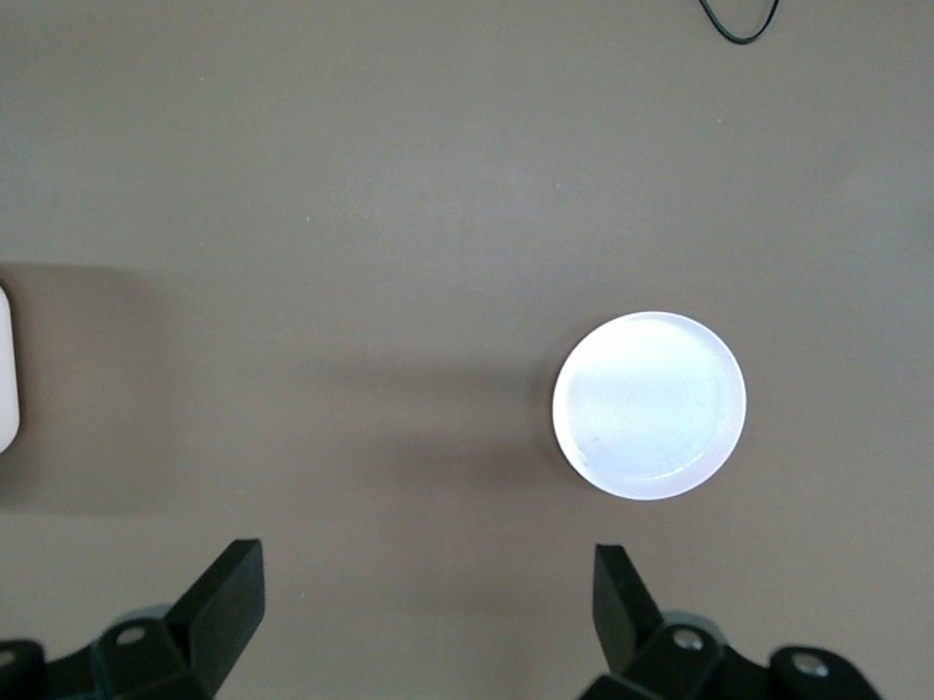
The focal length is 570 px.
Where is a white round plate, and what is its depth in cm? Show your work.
Pixel: (650, 390)
Edge pixels: (553, 406), (745, 406)
Size in the image = 745 - 553 = 192 px
Real size ≈ 18.4 cm
Depth = focal length · real size / size in the image = 570 · 18.4 / 192 = 54.6 cm
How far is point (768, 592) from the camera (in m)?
0.580
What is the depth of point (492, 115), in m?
0.525
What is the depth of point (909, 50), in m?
0.510
